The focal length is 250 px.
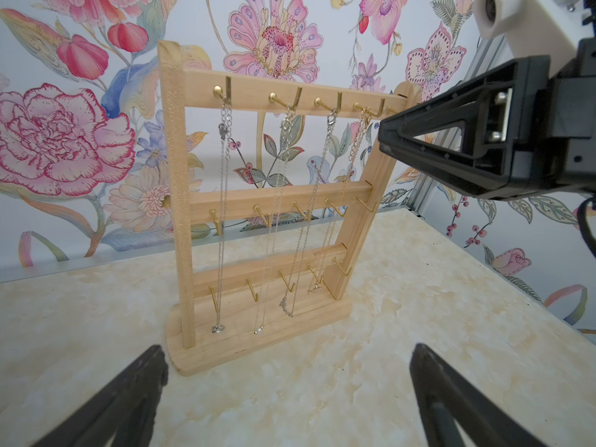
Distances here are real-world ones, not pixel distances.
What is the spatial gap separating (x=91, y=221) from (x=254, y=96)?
337 mm

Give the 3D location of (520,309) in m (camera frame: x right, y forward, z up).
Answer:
(0.391, 0.459, -0.142)

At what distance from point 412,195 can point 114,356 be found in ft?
2.411

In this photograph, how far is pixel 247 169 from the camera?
42.8 centimetres

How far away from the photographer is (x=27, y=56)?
24.3 centimetres

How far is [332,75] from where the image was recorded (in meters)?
0.413

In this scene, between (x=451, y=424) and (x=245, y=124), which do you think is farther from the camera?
(x=245, y=124)

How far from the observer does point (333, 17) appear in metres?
0.365

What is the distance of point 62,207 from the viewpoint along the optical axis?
0.329 meters

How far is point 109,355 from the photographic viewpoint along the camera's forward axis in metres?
0.267

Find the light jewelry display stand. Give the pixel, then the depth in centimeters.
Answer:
[177,193], 18.1 centimeters

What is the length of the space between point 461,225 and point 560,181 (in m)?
0.615

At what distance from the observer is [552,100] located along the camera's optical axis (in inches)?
4.74

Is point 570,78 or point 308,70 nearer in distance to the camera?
point 570,78

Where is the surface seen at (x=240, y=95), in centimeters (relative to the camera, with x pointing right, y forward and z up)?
(-4.0, 17.0, 8.3)

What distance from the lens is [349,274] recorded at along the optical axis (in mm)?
353

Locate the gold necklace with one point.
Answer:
[353,151]

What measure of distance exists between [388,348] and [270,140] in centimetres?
34.2

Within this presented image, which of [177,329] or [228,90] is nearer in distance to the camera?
[228,90]
